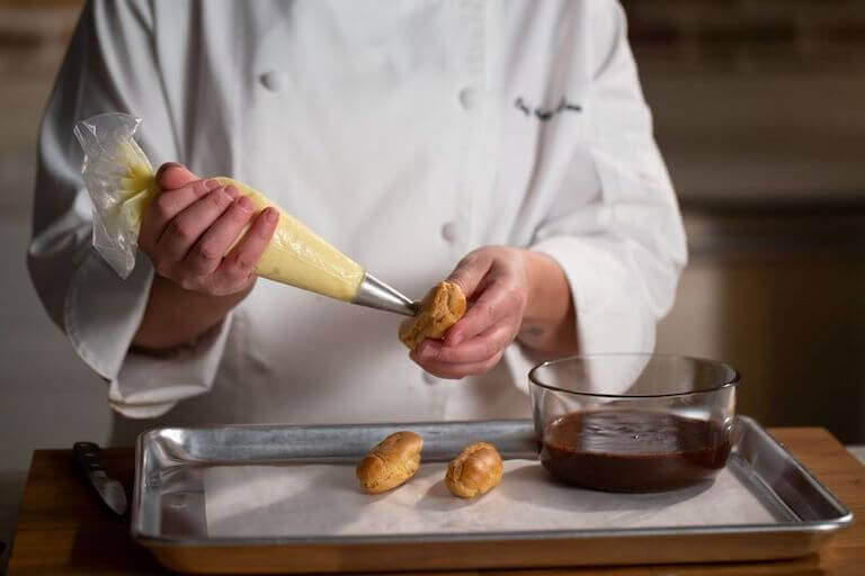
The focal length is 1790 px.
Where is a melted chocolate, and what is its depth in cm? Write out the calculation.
Location: (633, 450)
Opposite edges: (541, 450), (728, 450)
Size in pixels = 728 - 541 = 187 px
True size: about 12.7 cm
Depth = focal length * true size / size in pixels = 1790 * 12.7 / 187 = 121.6 cm
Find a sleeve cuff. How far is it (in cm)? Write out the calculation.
Location: (113, 336)
Opposite edges: (72, 280), (188, 397)
Size in pixels = sqrt((188 - 72)^2 + (397 - 280)^2) = 165 px
True size: about 13.2 cm
Depth = focal length * true size / size in pixels = 1790 * 13.2 / 165 = 143.2 cm
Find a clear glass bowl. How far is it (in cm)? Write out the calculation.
Location: (634, 421)
Opposite edges: (533, 416), (733, 421)
Size in pixels = sqrt((733 - 533)^2 + (421 - 416)^2) = 200 px
True size: about 13.8 cm
Depth = focal length * true size / size in pixels = 1790 * 13.8 / 200 = 123.5 cm
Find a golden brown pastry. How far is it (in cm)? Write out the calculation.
Location: (434, 314)
Opposite edges: (403, 343), (461, 288)
Size in pixels = sqrt((461 - 403)^2 + (343 - 288)^2) = 80 px
True size: about 5.6 cm
Depth = focal length * true size / size in pixels = 1790 * 5.6 / 80 = 125.3 cm
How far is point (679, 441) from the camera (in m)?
1.22
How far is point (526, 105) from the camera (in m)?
1.60
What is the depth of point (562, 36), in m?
1.61
